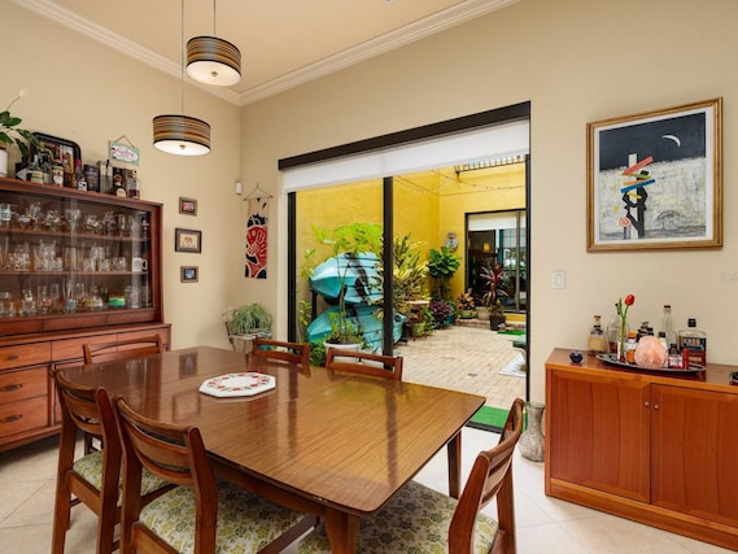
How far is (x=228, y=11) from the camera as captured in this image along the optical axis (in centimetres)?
294

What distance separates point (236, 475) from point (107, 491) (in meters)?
0.61

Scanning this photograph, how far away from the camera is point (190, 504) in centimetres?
128

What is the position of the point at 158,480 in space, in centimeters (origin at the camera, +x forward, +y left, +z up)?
(150, 83, -80)

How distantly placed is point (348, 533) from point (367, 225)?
323 centimetres

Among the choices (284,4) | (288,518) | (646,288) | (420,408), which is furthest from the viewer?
(284,4)

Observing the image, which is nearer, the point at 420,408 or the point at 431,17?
the point at 420,408

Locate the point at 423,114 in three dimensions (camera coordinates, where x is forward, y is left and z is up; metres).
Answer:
(3.24, -0.44, 1.34)

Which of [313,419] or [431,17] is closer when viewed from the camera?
[313,419]

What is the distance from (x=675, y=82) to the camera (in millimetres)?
2356

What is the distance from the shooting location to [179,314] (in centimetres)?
385

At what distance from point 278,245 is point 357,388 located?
2.72m

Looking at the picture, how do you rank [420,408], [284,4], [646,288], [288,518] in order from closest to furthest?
[288,518]
[420,408]
[646,288]
[284,4]

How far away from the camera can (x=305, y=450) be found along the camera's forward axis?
1.13 m

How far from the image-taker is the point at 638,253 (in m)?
2.45

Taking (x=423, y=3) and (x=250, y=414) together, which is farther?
(x=423, y=3)

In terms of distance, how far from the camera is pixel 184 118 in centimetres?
204

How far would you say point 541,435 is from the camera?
266cm

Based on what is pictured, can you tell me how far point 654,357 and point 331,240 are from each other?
2.96 m

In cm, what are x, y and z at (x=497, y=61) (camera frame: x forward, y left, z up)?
(292, -94, 159)

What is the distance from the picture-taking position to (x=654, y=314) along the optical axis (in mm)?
2406

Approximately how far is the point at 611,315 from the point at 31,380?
3745 millimetres

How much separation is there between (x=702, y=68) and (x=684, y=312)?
1390mm
